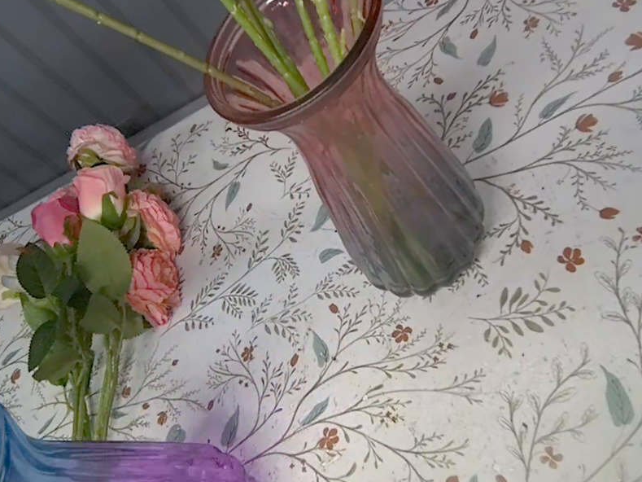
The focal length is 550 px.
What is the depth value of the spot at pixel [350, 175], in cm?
31 cm

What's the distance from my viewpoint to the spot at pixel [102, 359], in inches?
22 in

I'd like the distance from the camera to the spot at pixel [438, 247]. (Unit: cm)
36 cm

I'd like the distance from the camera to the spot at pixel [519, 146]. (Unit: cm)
43 cm

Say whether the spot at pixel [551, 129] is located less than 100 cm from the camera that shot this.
yes

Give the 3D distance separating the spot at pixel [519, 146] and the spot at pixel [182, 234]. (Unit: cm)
34 cm

